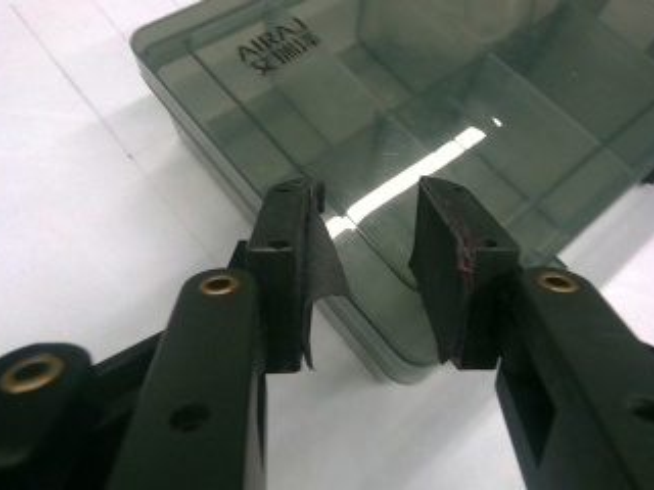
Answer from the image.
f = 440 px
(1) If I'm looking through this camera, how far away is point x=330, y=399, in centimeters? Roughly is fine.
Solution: Approximately 14 centimeters
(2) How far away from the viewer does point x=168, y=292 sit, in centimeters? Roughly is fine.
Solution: Approximately 15 centimeters
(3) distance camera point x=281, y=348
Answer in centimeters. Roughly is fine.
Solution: Approximately 9 centimeters
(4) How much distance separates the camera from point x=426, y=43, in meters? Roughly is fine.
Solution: Approximately 0.16 meters
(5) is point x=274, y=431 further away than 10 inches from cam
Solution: No
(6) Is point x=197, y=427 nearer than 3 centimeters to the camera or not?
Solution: No
